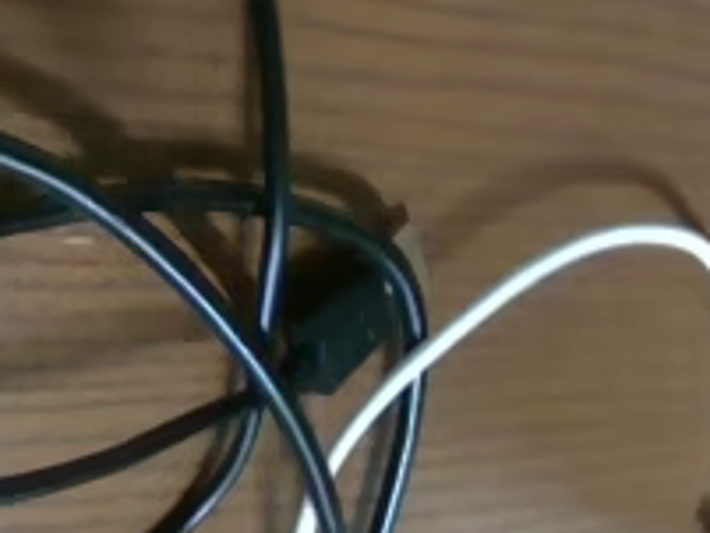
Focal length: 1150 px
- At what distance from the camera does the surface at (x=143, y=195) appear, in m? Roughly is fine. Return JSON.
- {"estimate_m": 0.15}
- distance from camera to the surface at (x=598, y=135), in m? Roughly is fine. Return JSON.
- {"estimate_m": 0.21}
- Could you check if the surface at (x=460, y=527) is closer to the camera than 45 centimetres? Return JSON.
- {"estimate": true}
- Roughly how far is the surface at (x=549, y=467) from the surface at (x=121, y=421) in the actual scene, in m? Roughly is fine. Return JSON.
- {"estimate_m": 0.10}
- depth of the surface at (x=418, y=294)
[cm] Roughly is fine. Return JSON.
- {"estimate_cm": 19}
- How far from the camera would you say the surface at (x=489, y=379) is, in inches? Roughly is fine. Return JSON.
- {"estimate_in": 8}
